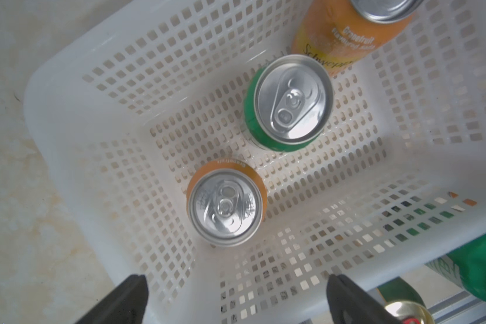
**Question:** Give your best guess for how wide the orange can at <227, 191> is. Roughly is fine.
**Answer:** 6 centimetres

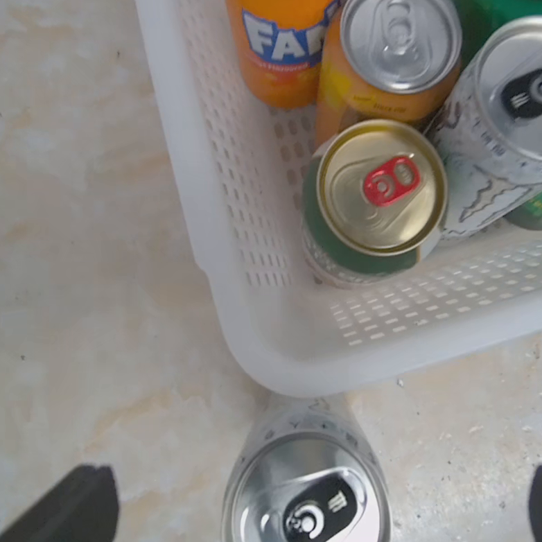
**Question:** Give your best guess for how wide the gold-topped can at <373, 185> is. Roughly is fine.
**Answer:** 6 centimetres

